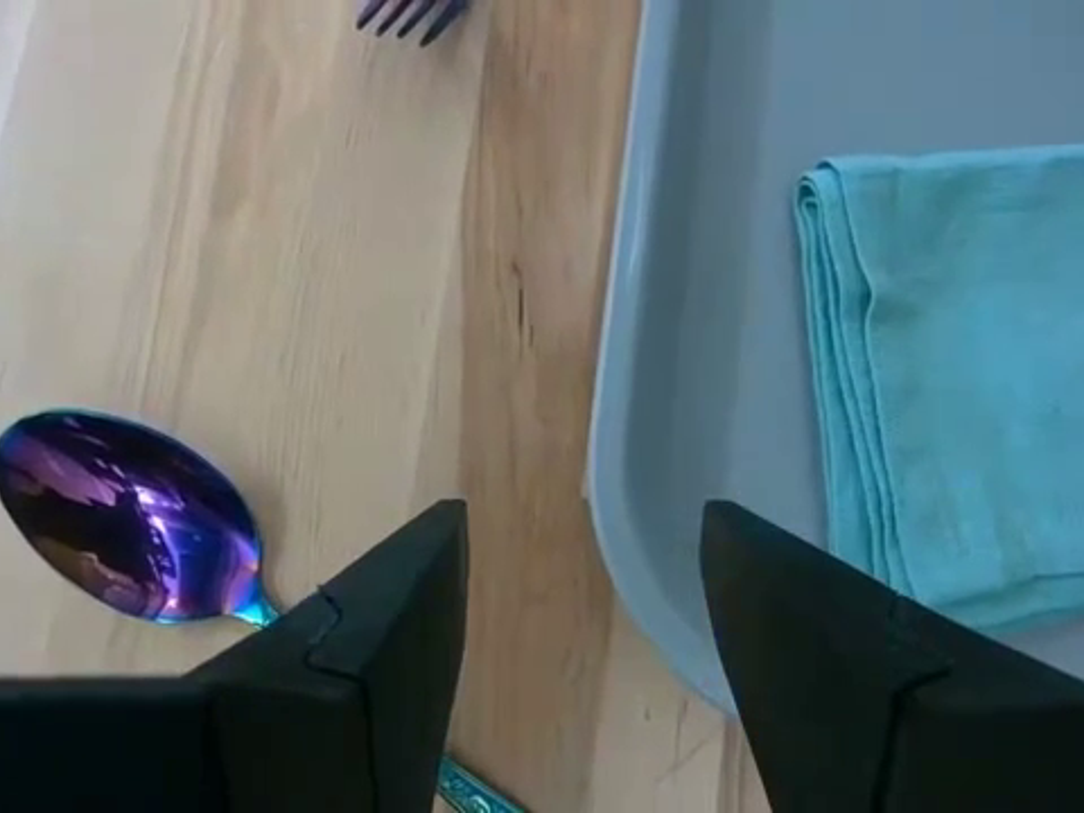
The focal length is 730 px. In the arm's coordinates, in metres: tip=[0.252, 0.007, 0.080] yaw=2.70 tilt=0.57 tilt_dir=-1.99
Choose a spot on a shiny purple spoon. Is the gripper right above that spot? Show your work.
Shiny purple spoon: at (129, 516)
Where the gripper would land: (575, 555)
Error right in the image ≈ -0.104 m
Error up in the image ≈ 0.008 m
Image right, in the arm's axes = (cos(yaw), sin(yaw)) = (cos(2.70), sin(2.70)) = (-0.904, 0.427)
Image up, in the arm's axes = (-sin(yaw), cos(yaw)) = (-0.427, -0.904)
Move = error right × image right + error up × image up = -0.104 × (-0.904, 0.427) + 0.008 × (-0.427, -0.904) = (0.091, -0.052) m
Goal = tip + move = (0.252, 0.007) + (0.091, -0.052) = (0.343, -0.045) m
Distance to move = √(0.091² + (-0.052)²) = 0.105 m
Lined up (within 0.02 m)? 0.105 ≥ 0.02, so no
